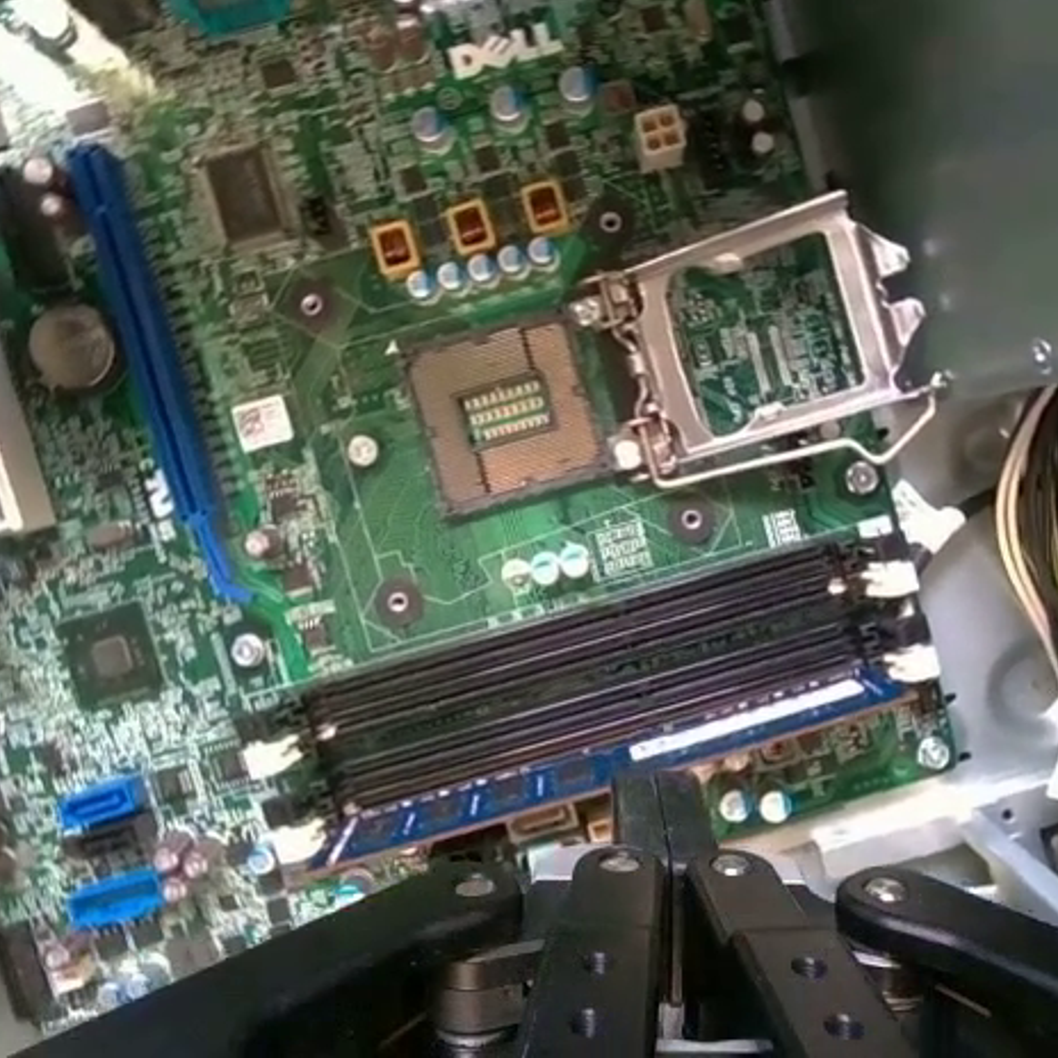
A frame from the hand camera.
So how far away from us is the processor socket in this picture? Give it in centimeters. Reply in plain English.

Somewhere near 22.0 cm.

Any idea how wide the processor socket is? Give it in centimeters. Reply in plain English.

I'd say 3.9 cm.

